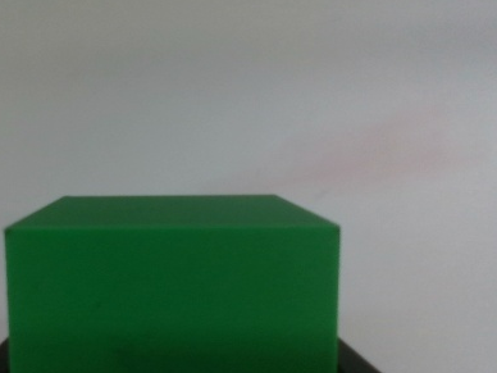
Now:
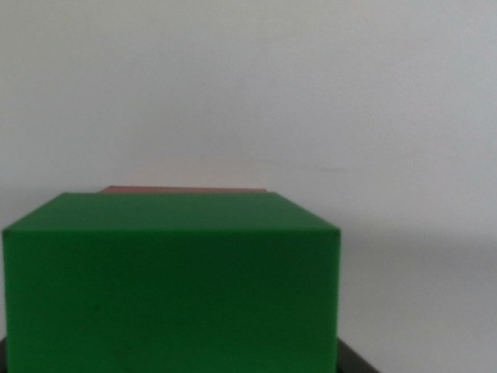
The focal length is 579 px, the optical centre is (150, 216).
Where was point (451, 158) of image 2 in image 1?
hidden
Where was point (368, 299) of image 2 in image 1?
out of view
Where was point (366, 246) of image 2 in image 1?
hidden
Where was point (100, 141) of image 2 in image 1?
out of view
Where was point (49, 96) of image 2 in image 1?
out of view
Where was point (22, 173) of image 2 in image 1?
out of view
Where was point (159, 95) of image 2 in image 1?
out of view
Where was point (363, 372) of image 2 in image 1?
on the gripper
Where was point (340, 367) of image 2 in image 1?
on the gripper
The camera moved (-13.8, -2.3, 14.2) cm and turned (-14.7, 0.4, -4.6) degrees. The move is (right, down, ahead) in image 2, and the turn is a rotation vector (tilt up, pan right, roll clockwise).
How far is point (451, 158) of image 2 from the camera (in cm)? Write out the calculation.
Match in image 1: hidden, so can't triangulate
Depth ≈ 17.6 cm
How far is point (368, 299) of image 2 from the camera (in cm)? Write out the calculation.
Match in image 1: out of view, so can't triangulate
Depth ≈ 18.6 cm
